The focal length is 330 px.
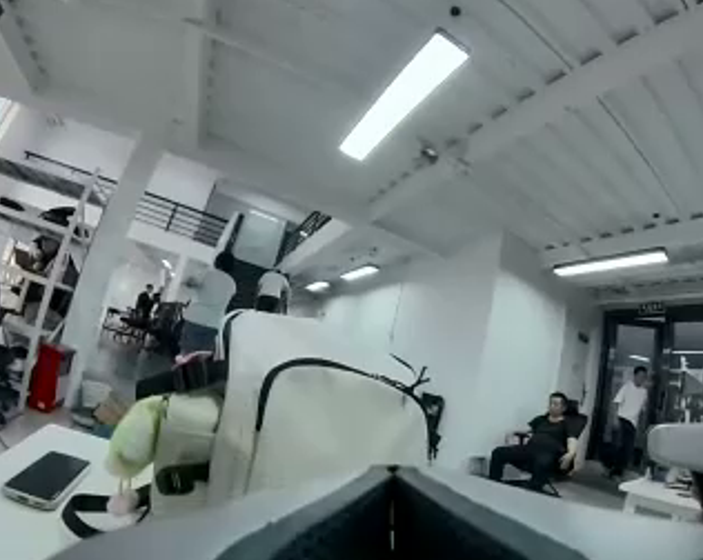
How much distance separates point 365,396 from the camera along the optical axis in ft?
1.277

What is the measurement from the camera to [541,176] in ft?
8.265

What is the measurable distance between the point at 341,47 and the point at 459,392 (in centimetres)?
319.0

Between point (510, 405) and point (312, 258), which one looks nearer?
point (510, 405)

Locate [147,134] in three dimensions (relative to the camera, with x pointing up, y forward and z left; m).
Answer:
(1.431, 2.953, 1.987)

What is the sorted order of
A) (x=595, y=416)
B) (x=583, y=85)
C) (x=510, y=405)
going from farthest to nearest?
(x=595, y=416)
(x=510, y=405)
(x=583, y=85)

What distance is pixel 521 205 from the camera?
2.993 metres

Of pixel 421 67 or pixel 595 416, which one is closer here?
pixel 421 67

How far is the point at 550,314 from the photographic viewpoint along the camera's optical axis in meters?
3.695

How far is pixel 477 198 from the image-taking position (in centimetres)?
313.7

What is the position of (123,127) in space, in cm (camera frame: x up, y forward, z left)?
(150.6, 288.2, 223.6)

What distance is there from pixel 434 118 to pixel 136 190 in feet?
8.816

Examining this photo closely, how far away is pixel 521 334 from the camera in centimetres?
342.4

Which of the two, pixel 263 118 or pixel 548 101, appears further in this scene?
pixel 263 118

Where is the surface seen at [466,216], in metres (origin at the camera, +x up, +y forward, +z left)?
(0.713, 3.535, -1.244)

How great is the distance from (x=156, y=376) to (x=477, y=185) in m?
3.065

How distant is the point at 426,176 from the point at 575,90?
1.440m

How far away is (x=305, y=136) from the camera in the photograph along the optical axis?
298.2 cm

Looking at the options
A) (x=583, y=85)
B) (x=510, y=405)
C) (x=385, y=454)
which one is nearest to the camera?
(x=385, y=454)

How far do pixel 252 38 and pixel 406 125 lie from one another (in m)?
1.263

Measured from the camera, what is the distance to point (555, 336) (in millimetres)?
3691

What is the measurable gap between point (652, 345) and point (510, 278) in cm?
263.3

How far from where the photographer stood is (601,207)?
2.577 metres
